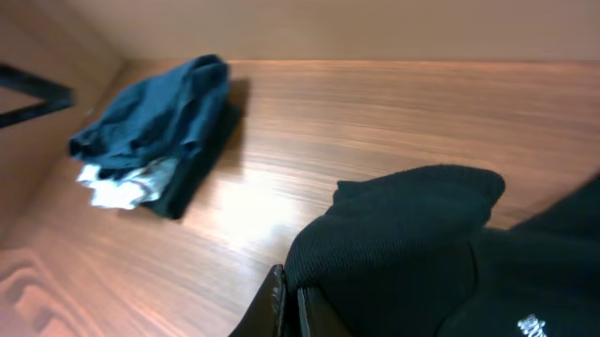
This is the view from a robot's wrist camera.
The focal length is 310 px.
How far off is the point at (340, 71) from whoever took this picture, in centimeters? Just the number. 55.1
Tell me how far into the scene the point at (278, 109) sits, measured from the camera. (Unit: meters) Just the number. 0.568
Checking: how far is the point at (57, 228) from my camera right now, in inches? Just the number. 26.2
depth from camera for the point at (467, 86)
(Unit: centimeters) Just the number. 44.2
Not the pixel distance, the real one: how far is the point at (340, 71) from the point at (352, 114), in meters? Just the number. 0.102
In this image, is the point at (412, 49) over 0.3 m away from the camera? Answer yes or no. Yes.
